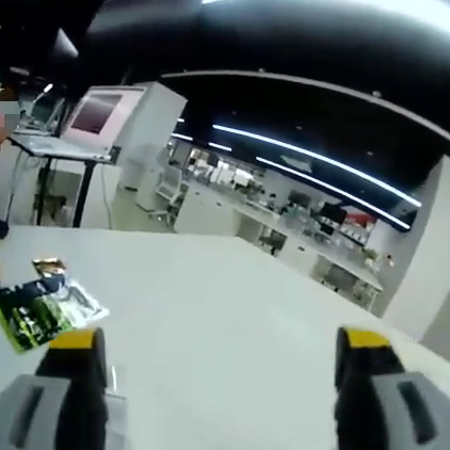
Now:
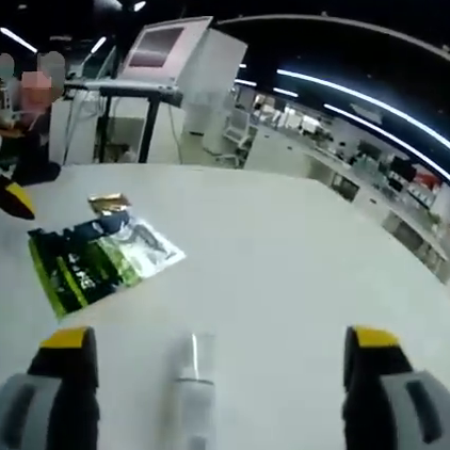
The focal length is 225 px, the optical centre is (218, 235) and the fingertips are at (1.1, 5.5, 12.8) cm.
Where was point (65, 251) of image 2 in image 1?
[18, 304]
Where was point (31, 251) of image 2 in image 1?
out of view
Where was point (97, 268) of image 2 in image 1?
[42, 319]
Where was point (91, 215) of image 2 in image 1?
[35, 276]
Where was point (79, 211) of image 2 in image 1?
[25, 271]
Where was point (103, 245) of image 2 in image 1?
[46, 302]
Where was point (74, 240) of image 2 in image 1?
[23, 296]
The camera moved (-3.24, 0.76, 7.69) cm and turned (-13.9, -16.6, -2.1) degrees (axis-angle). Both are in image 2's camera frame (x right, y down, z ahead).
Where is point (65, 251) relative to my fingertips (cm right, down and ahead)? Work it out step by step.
In image 1: (18, 304)
Lens distortion: too large to triangulate
Estimated depth: about 20.6 cm
Right of the camera: about -16.9 cm
Down from the camera: about 1.8 cm
Offset = (right, down, depth) - fingertips = (-16.9, 1.8, 20.6) - (1.1, 5.5, 12.8) = (-18.0, -3.7, 7.8) cm
Between the fingers? no
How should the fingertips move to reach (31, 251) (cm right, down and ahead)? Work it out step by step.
In image 1: out of view, so can't triangulate
Estimated depth: about 18.5 cm
Right of the camera: about -20.8 cm
Down from the camera: about 1.8 cm
Offset = (right, down, depth) - fingertips = (-20.8, 1.8, 18.5) - (1.1, 5.5, 12.8) = (-21.9, -3.7, 5.7) cm
Between the fingers? no
